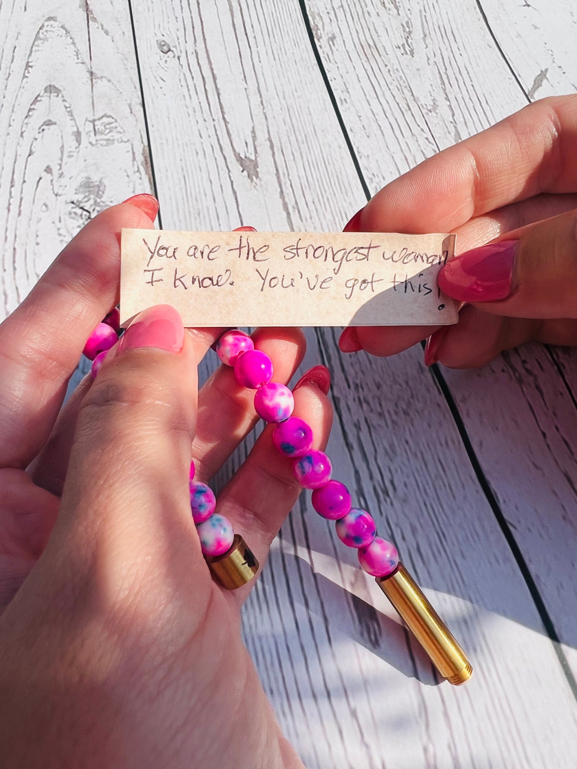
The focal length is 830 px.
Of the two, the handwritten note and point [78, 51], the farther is point [78, 51].
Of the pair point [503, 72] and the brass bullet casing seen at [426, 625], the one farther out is point [503, 72].
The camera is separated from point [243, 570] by 6.6 inches.
